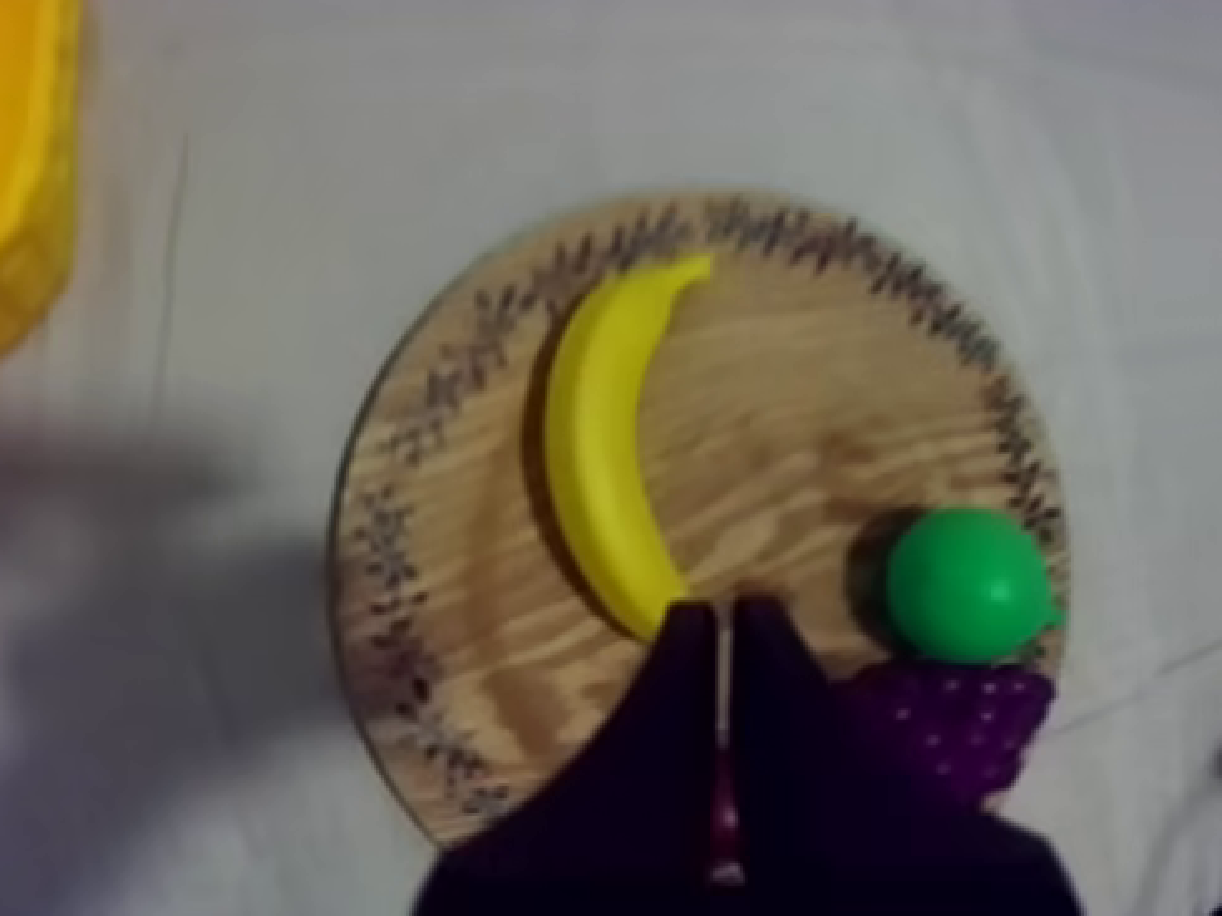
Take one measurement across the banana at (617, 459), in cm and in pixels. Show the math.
Real size ≈ 12.6 cm
Endpoints: (607, 605), (632, 273)
Size in pixels = √((632 − 607)² + (605 − 273)²) = 333 px
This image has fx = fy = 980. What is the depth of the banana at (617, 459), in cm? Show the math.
Distance = focal length × real size / size in pixels = 980 × 12.6 / 333 = 37.1 cm
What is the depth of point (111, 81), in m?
0.333
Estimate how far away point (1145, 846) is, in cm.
45.1
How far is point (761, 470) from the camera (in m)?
0.407
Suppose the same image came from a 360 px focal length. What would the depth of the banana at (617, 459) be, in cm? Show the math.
Distance = focal length × real size / size in pixels = 360 × 12.6 / 333 = 13.6 cm
